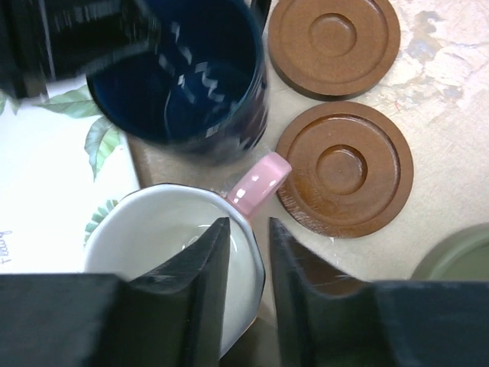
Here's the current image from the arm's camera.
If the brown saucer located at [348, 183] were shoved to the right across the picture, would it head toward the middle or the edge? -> the edge
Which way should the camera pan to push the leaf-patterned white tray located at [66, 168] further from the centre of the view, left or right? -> right
